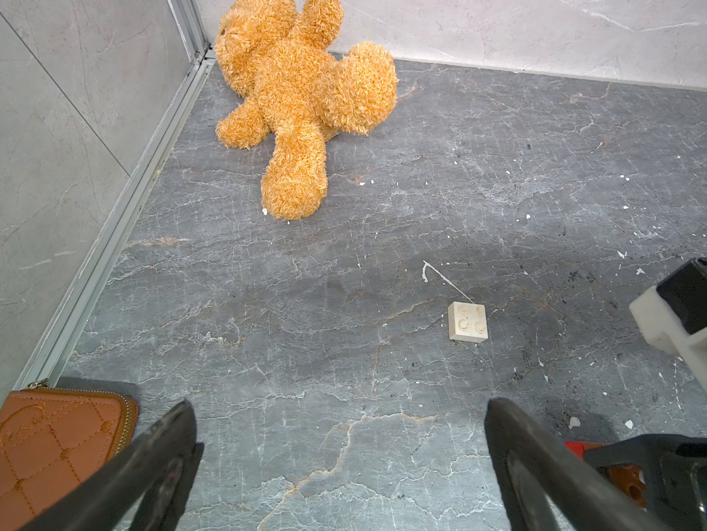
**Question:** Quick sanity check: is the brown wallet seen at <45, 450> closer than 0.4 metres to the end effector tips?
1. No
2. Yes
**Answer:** 2

